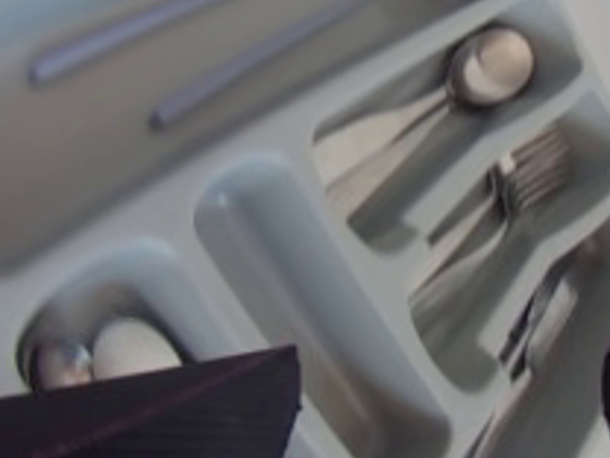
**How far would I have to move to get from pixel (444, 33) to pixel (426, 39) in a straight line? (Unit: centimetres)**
1.4

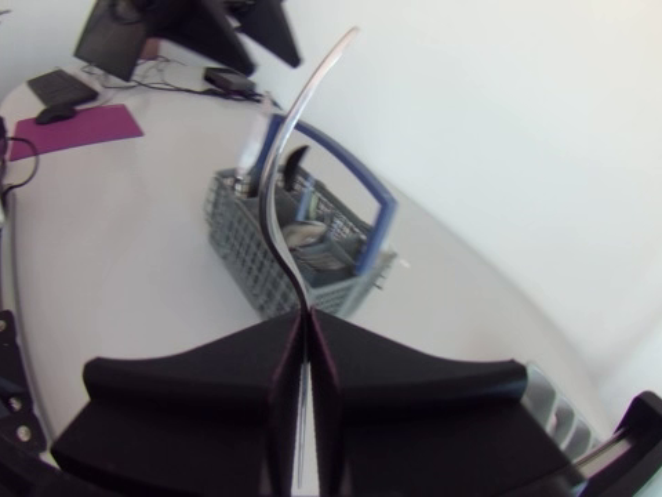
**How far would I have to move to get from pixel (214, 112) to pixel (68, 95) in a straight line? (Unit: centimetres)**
48.9

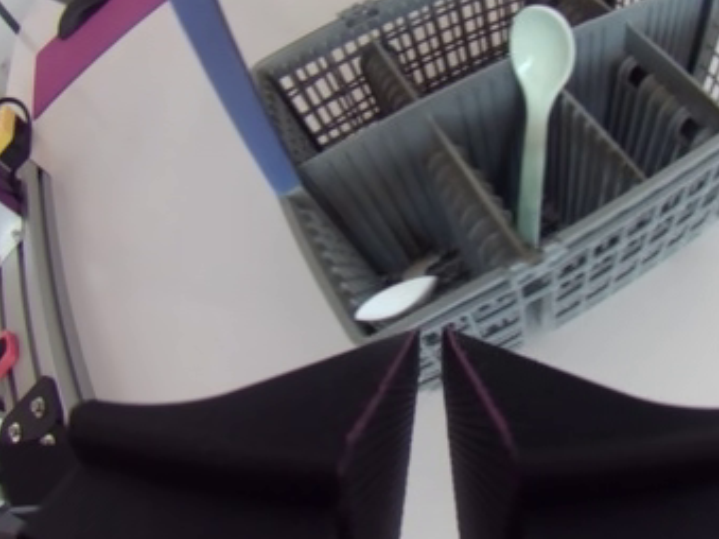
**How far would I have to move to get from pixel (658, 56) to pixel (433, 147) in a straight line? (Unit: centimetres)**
10.8

